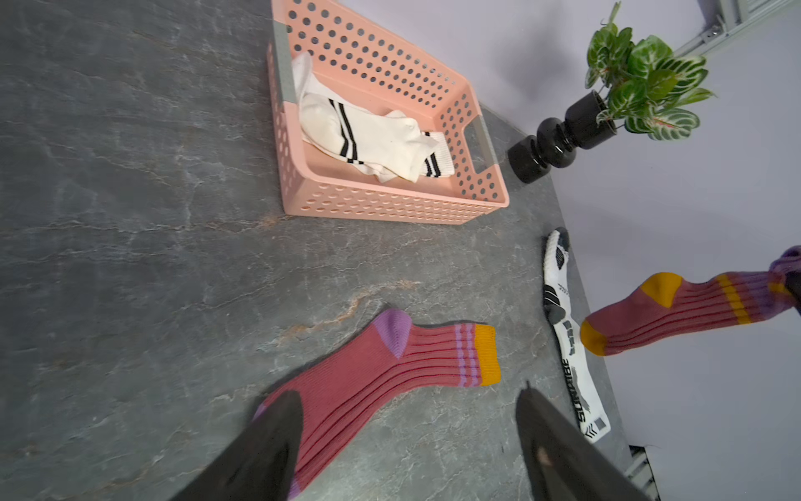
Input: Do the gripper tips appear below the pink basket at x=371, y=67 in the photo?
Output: Yes.
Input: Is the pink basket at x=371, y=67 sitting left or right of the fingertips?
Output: The answer is left.
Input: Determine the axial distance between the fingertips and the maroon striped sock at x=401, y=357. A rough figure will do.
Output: 16 cm or so.
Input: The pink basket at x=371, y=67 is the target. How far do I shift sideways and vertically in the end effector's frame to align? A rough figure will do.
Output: You'd move 4 cm left and 12 cm up.
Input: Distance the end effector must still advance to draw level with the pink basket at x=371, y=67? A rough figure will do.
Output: Around 38 cm forward.
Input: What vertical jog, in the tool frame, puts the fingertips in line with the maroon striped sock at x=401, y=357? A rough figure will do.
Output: Move 15 cm down.
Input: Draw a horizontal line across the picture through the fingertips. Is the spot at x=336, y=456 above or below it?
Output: In the picture, the spot at x=336, y=456 is below the fingertips.
